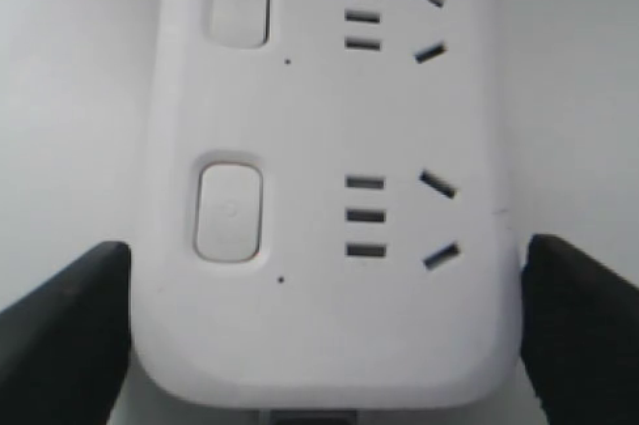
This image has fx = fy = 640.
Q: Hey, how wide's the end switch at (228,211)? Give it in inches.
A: 0.5in
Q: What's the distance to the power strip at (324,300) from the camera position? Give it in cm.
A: 11.3cm
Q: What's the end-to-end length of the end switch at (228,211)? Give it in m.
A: 0.018m
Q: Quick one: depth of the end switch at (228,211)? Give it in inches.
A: 4.6in
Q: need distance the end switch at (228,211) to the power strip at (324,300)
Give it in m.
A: 0.023m
